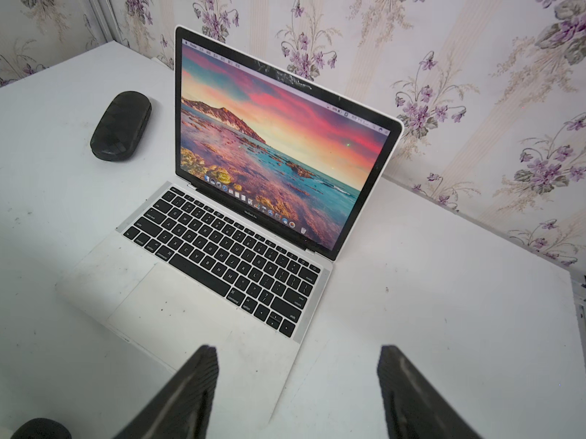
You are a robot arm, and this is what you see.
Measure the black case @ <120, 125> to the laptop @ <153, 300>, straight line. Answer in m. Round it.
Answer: They're about 0.30 metres apart.
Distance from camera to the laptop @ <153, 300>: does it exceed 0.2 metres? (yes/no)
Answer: Yes
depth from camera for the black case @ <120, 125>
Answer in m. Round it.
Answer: About 0.43 metres from the camera.
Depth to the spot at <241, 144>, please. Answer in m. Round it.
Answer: Close to 0.34 metres.
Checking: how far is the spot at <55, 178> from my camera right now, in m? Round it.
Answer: The depth is 0.40 metres.
